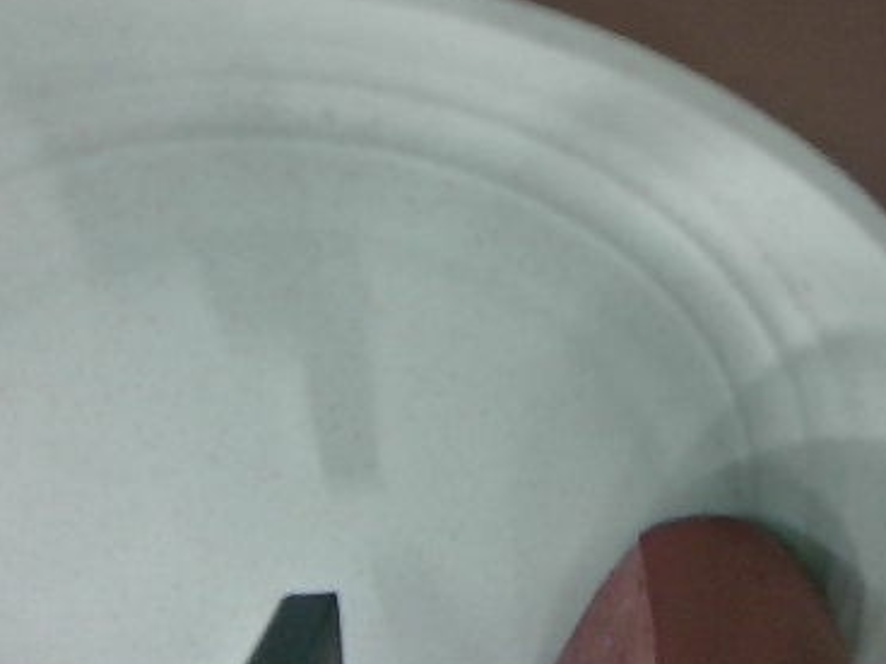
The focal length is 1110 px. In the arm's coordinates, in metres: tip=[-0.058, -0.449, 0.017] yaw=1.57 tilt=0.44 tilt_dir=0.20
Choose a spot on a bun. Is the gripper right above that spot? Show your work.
Bun: pixel (709, 660)
Where the gripper would land: (668, 617)
Gap right in the picture ≈ 0.003 m
Gap up in the picture ≈ 0.009 m (measured in the arm's xy plane; from this camera angle, the point appears below the landing spot)
Picture right, in the arm's axes = (cos(yaw), sin(yaw)) = (cos(1.57), sin(1.57)) = (0.001, 1.000)
Picture up, in the arm's axes = (-sin(yaw), cos(yaw)) = (-1.000, 0.001)
Move = gap right · picture right + gap up · picture up = 0.003 · (0.001, 1.000) + 0.009 · (-1.000, 0.001) = (-0.009, 0.003) m
New position = tip + move = (-0.058, -0.449) + (-0.009, 0.003) = (-0.067, -0.446) m
Length of the move = √((-0.009)² + 0.003²) = 0.009 m
Lined up (within 0.02 m)? 0.009 < 0.02, so yes
